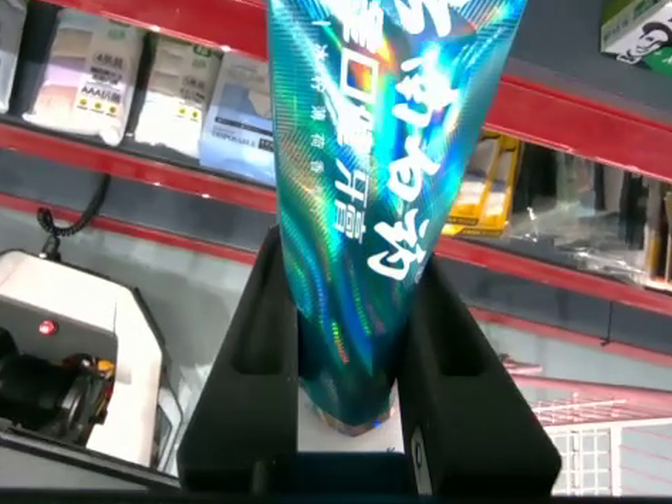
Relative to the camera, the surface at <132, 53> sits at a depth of 64.7 centimeters.
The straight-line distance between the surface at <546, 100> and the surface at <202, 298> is 98.2 centimeters.
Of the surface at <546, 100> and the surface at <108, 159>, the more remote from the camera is the surface at <108, 159>.
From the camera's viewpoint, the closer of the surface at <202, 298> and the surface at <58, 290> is the surface at <58, 290>.
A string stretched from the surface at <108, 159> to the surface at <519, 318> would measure 102.3 centimeters.
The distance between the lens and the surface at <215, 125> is 64.8 centimeters.
